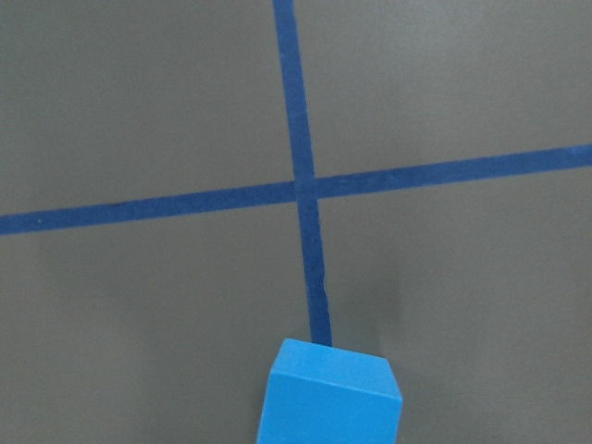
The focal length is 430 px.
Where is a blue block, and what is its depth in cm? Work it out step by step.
Position in the image: (329, 395)
Edges: (266, 389), (399, 415)
Apparent size = √((399 - 266)² + (415 - 389)²) = 136 px
Actual size ≈ 4.9 cm
Distance = focal length · actual size / apparent size = 430 · 4.9 / 136 = 15.5 cm
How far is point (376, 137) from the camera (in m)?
0.203
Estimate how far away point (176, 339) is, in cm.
21.0
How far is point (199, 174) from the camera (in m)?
0.210
